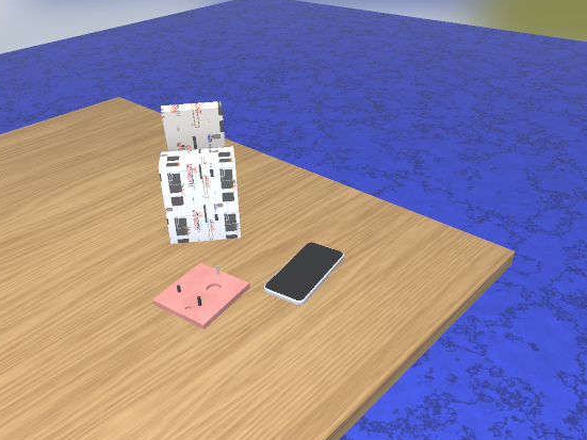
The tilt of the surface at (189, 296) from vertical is 90 deg.
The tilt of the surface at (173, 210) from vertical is 0 deg.
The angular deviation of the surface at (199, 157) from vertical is 90 deg.
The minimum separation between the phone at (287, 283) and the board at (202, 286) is 0.9 inches.
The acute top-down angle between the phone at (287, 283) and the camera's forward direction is 31 deg.
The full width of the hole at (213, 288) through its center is 0.9 inches.
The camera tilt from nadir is 58 deg.
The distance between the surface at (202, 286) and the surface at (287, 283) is 5.1 inches.
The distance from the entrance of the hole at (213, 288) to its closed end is 0.2 inches.
